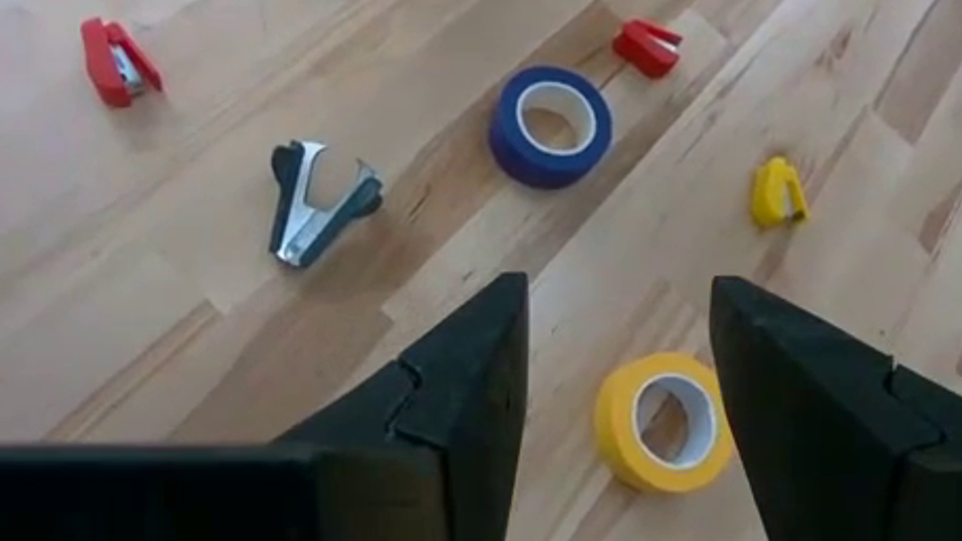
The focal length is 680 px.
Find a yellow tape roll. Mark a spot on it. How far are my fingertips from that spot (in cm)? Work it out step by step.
Where the fingertips would meet: pixel (620, 309), depth ≈ 11.0 cm
Yellow tape roll: pixel (670, 371), depth ≈ 32.9 cm
Forward = object depth − fingertip depth = 32.9 − 11.0 = 21.9 cm
Right of the fingertips ≈ 4.5 cm
Down from the fingertips ≈ 6.8 cm
Straight-line distance = √(forward² + right² + down²) = √(21.9² + 4.5² + 6.8²) = 23.4 cm
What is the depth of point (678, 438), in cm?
33.8
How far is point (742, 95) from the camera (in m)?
0.452
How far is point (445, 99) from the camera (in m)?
0.378
